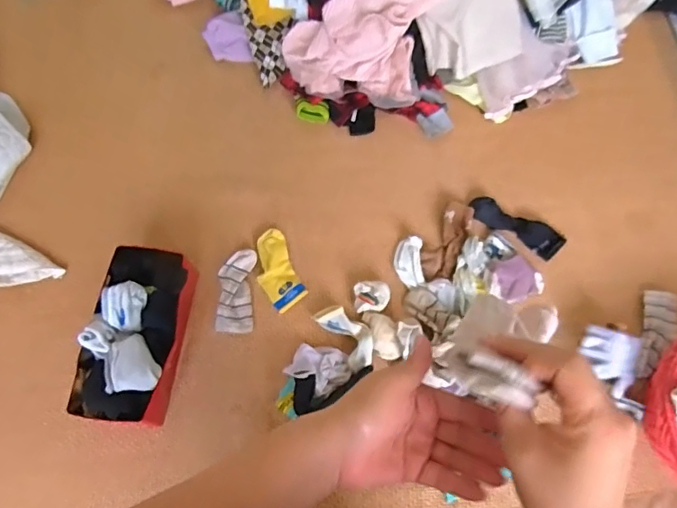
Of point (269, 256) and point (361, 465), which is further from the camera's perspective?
point (269, 256)

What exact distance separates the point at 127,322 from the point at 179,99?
0.500 m

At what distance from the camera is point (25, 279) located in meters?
0.905

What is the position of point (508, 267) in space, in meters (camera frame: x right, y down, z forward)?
(0.302, 0.025, 0.891)

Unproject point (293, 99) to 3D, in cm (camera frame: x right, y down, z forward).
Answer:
(-9.5, -32.6, 104.3)

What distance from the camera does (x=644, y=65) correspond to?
108.3 centimetres

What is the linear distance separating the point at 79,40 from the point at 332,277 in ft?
2.522

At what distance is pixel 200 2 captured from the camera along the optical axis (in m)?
1.137

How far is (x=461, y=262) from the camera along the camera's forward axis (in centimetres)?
90.2

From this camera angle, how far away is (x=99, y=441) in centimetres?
80.8

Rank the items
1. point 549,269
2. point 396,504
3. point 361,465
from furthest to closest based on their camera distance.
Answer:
point 549,269 > point 396,504 > point 361,465

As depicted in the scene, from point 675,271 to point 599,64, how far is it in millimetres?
473

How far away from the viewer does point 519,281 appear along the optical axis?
886mm

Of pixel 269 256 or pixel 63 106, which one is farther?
pixel 63 106

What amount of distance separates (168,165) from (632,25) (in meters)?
1.053

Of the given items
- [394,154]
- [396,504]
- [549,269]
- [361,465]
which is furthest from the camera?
[394,154]

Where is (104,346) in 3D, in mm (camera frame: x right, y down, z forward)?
(-373, 146, 775)

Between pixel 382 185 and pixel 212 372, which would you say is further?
pixel 382 185

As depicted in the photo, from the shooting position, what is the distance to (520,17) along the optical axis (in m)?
1.004

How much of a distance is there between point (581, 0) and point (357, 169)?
595 mm

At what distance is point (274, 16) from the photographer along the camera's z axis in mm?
1079

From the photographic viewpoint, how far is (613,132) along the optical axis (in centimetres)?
101.4

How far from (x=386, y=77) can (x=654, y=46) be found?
608 millimetres
